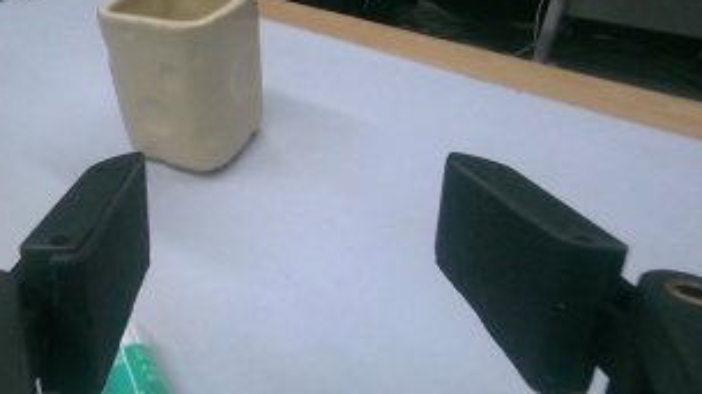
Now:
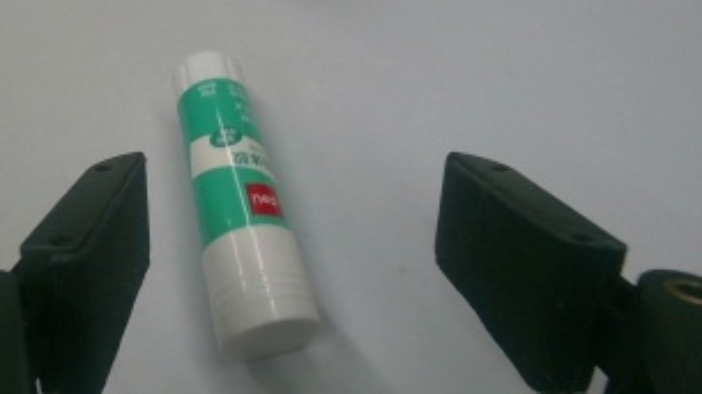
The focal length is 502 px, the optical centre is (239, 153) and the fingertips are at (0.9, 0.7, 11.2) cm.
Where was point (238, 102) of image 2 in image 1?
[144, 364]
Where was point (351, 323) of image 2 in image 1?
out of view
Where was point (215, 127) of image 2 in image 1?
[129, 391]
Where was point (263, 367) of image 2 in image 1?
out of view
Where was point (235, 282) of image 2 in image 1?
out of view
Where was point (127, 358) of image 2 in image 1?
out of view
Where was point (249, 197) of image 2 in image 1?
out of view
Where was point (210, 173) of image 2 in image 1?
out of view
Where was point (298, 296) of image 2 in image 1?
out of view
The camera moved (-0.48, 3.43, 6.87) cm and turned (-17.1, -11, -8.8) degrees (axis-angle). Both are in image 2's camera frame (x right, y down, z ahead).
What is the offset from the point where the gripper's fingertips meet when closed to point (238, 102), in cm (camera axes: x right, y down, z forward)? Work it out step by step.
Match in image 1: (144, 364)
Lens distortion: small
Without the rotation = (144, 364) rotated by (17.1, 11, 8.8) degrees = (228, 193)
Parallax in y = 193 − 102 = 91 px
Pixels from centre = 193 − 153 = 40 px
Depth = (focal length × move down − pixels from centre × move ahead) / parallax = (502 × 3.43 − 40 × 6.87) / 91 = (1721.86 − 274.8) / 91 = 1447.06 / 91 = 15.9 cm
Right of the camera = (x − centre x) × depth / focal length = (238 − 239) × 15.9 / 502 = 0.0 cm
Down from the camera = (y − centre y) × depth / focal length = (102 − 153) × 15.9 / 502 = -1.6 cm
Offset = (right, down, depth) − fingertips = (0.0, -1.6, 15.9) − (0.9, 0.7, 11.2) = (-0.9, -2.3, 4.7) cm
Between the fingers? no
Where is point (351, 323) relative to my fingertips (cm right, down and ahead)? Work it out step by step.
Match in image 1: out of view, so can't triangulate
Depth ≈ 13.4 cm
Right of the camera = (x − centre x) × depth / focal length = (351 − 239) × 13.4 / 502 = 3.0 cm
Down from the camera = (y − centre y) × depth / focal length = (323 − 153) × 13.4 / 502 = 4.5 cm
Offset = (right, down, depth) − fingertips = (3.0, 4.5, 13.4) − (0.9, 0.7, 11.2) = (2.1, 3.8, 2.2) cm
Between the fingers? no
